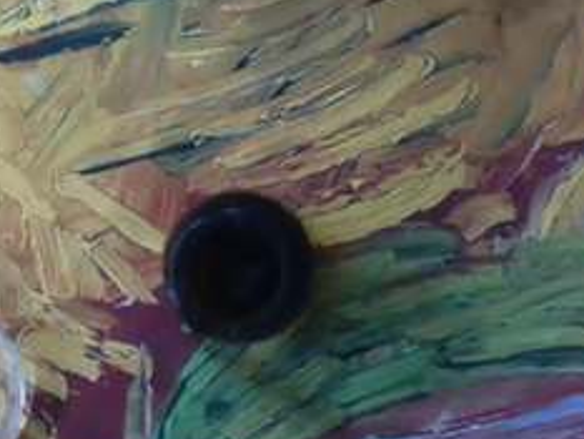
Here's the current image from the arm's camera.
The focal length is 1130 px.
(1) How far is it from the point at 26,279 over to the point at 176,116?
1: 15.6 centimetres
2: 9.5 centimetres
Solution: 2
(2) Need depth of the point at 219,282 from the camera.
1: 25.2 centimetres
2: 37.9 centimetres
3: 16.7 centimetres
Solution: 2
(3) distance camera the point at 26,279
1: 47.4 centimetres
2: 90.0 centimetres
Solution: 1
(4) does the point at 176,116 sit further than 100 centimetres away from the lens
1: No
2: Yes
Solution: 1
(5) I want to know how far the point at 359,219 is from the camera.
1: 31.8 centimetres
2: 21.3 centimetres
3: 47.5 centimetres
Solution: 3
